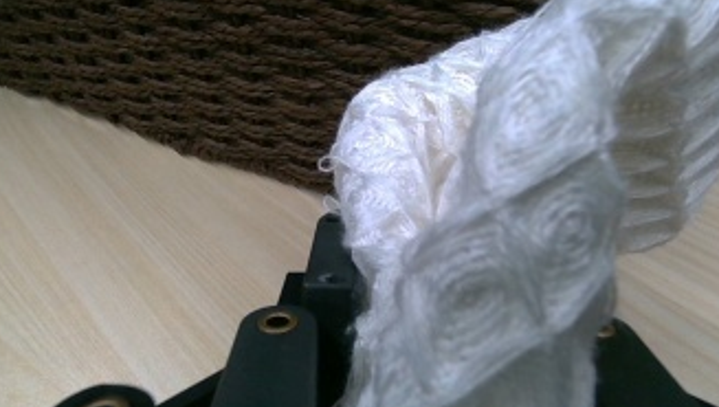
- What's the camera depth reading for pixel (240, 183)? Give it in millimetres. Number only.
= 243
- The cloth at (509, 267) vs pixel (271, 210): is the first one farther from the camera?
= no
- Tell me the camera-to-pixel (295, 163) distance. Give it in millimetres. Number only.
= 227
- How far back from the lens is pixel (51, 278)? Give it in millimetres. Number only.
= 209
